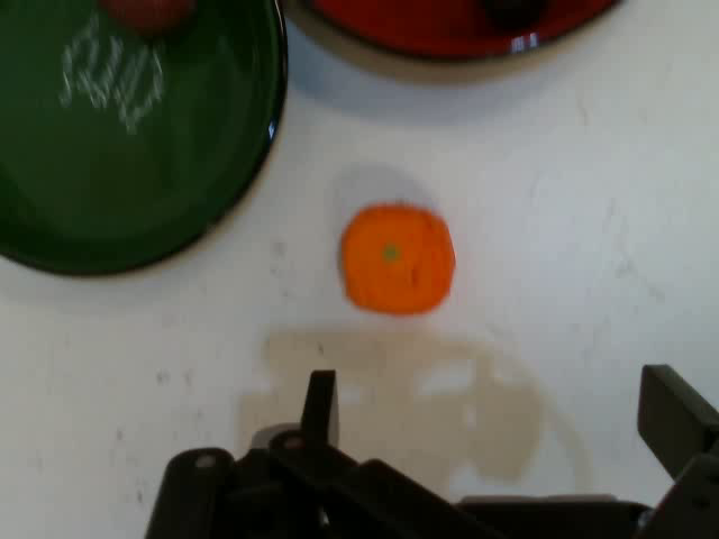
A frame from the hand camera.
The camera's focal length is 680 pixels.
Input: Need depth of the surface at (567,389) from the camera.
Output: The z-distance from the camera to the surface at (567,389) is 365 millimeters.
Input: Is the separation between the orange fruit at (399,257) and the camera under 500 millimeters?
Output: yes
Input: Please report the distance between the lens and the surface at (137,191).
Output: Along the camera's viewing axis, the surface at (137,191) is 390 millimeters out.
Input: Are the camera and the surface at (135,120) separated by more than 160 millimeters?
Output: yes
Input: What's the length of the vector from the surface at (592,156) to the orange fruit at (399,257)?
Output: The direct distance between the surface at (592,156) and the orange fruit at (399,257) works out to 120 millimeters.
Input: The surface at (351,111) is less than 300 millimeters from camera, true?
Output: no
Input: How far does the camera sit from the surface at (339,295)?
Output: From the look of it, the surface at (339,295) is 382 millimeters from the camera.
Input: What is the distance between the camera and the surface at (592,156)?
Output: Looking through the camera, the surface at (592,156) is about 366 millimeters away.
